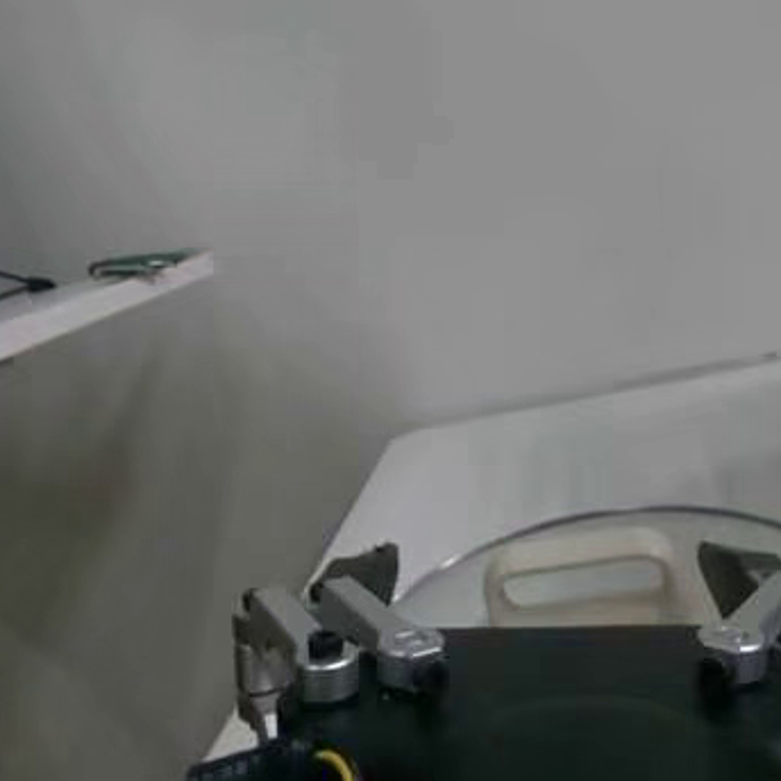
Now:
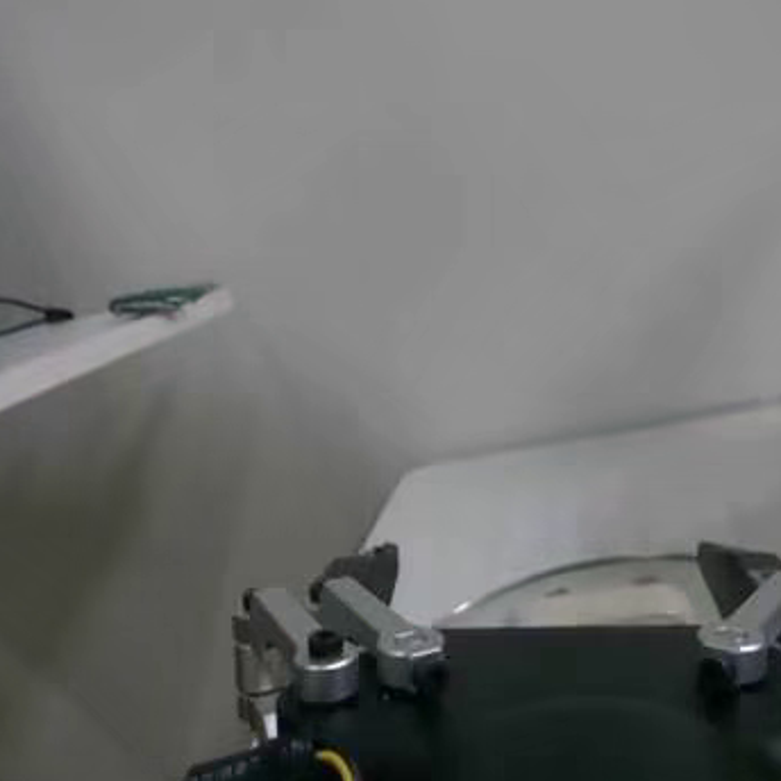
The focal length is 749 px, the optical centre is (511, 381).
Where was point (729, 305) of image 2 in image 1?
[714, 264]
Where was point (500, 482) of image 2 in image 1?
[487, 444]
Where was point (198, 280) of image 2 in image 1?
[181, 245]
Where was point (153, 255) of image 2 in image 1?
[135, 224]
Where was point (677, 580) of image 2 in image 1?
[659, 529]
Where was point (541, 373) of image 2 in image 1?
[527, 336]
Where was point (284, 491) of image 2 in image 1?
[274, 460]
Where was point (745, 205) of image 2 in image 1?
[729, 163]
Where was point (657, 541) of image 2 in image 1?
[640, 495]
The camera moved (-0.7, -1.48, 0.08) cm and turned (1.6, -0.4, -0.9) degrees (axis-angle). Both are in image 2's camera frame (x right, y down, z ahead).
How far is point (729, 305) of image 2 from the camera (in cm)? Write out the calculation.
In image 1: (714, 264)
Lens distortion: small
With the camera's turn undone = (714, 264) rotated by (-1.6, 0.4, 0.9) degrees = (720, 288)
Parallax in y = 288 - 305 = -17 px
Pixels from centre = 288 - 381 = -93 px
Depth = (focal length × move down - pixels from centre × move ahead) / parallax = (749 × (-1.48) - (-93) × 0.08) / (-17) = (-1108.52 - (-7.44)) / (-17) = -1101.08 / (-17) = 64.8 cm
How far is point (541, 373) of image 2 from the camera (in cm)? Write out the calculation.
In image 1: (527, 336)
Lens distortion: small
With the camera's turn undone = (527, 336) rotated by (-1.6, 0.4, 0.9) degrees = (533, 357)
Parallax in y = 357 - 373 = -16 px
Pixels from centre = 357 - 381 = -24 px
Depth = (focal length × move down - pixels from centre × move ahead) / parallax = (749 × (-1.48) - (-24) × 0.08) / (-16) = (-1108.52 - (-1.92)) / (-16) = -1106.6 / (-16) = 69.2 cm
